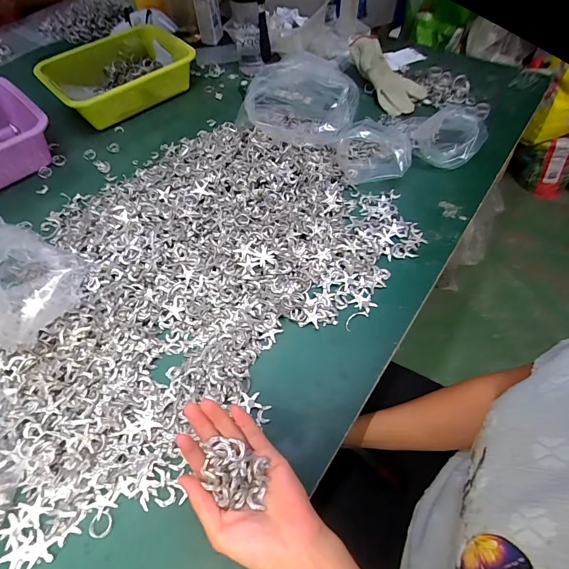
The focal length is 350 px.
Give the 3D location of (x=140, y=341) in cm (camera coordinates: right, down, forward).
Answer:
(-17.1, 6.8, 41.9)

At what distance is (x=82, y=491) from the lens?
0.348 metres

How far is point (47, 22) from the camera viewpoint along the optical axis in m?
0.903

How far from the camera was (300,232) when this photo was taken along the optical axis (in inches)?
19.33

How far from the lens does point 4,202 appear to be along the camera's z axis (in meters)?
0.575

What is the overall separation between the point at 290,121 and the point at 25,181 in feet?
1.579

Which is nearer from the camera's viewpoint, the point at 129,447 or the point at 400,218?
the point at 129,447

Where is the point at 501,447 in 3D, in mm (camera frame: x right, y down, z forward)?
(155, 116, 252)

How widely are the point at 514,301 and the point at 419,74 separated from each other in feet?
2.988

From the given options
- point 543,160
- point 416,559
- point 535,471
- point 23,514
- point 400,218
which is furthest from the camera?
point 543,160

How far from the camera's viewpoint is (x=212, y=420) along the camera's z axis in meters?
0.293

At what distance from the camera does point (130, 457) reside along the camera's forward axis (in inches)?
14.01

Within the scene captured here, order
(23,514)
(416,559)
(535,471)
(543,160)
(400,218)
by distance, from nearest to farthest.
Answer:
(535,471) < (23,514) < (416,559) < (400,218) < (543,160)

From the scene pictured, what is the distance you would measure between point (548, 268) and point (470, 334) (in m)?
0.418

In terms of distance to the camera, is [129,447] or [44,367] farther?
[44,367]

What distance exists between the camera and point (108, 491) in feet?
1.141

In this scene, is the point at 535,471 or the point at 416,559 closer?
the point at 535,471

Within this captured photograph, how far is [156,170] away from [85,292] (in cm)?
25.2

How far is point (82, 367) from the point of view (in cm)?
39.7

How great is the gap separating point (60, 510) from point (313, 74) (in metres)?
0.628

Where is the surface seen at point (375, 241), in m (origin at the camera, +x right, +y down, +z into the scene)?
(0.130, -0.062, 0.505)

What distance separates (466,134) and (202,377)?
0.564 meters

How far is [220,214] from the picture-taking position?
502mm
